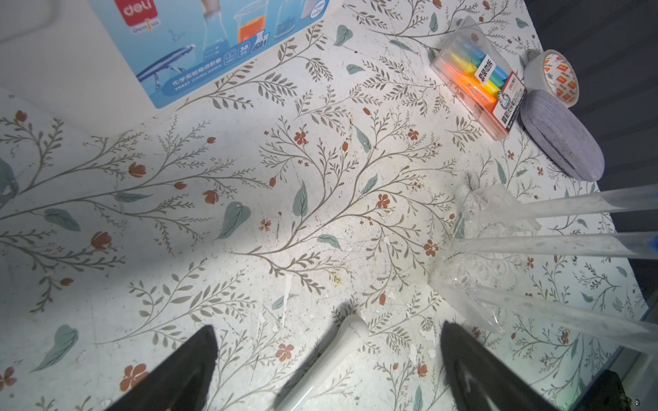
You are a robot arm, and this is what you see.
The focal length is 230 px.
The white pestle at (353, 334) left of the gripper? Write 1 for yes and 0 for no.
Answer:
0
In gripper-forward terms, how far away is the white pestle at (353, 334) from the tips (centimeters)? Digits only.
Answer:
6.7
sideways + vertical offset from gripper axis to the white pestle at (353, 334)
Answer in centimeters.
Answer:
2.2 to the right and 9.1 down
